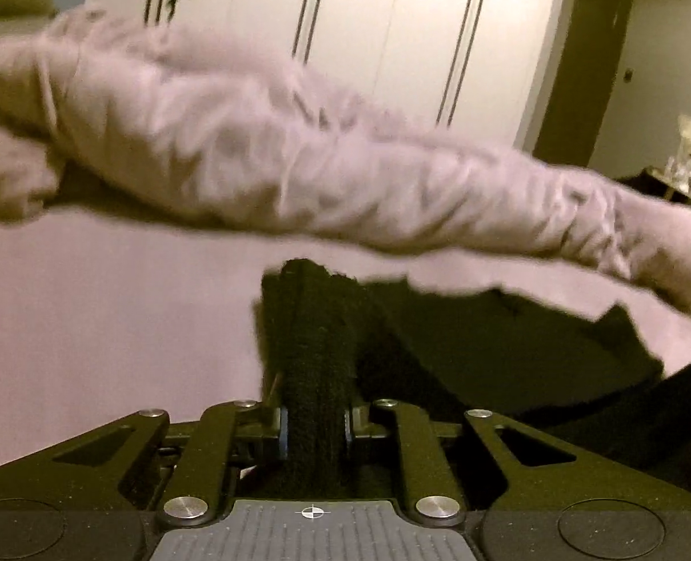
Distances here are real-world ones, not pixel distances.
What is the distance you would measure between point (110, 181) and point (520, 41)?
85.96 inches

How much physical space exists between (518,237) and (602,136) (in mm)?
2884

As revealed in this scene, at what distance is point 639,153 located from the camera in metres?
2.32

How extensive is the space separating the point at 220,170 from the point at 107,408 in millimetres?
354

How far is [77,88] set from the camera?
1.440 ft

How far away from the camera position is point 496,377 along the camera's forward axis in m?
0.38

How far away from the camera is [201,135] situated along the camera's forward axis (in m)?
0.51

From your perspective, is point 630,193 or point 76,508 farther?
point 630,193

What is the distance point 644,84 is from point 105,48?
126.03 inches

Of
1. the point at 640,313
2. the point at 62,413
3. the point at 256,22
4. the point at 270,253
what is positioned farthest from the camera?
the point at 256,22

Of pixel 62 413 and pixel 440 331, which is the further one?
pixel 440 331

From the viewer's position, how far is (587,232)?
2.410ft

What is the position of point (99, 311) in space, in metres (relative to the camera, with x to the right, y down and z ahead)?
(-0.233, 0.029, 0.358)

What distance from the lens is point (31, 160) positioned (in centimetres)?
44.5

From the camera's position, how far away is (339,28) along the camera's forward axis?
1.85 m

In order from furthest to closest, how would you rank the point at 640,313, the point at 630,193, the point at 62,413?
the point at 630,193
the point at 640,313
the point at 62,413

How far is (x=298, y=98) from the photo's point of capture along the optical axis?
2.815ft

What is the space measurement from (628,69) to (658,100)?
0.50 metres

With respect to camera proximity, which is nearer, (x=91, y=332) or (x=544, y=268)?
(x=91, y=332)

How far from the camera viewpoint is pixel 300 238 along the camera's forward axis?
0.59 m

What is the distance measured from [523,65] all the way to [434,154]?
1.79 m

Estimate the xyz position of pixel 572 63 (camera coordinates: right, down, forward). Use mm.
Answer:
(2113, -1962, 3127)

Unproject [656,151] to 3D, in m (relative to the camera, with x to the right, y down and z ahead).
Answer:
(2.052, -0.833, 2.150)
